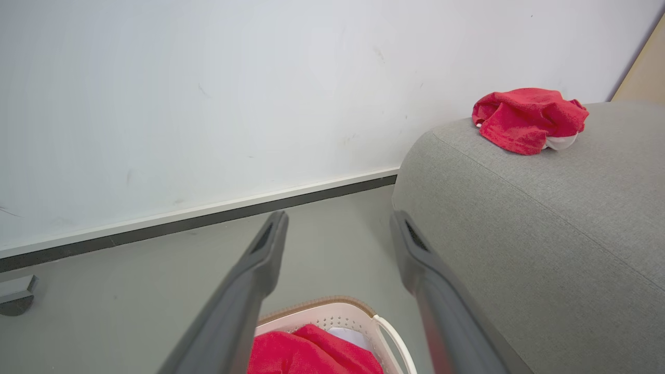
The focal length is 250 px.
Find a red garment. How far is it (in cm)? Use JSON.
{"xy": [527, 120], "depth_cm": 42.9}
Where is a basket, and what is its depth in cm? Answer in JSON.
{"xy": [337, 317], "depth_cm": 43.2}
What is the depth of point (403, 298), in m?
0.587
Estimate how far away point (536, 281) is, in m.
0.356
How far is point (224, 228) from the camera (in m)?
0.729
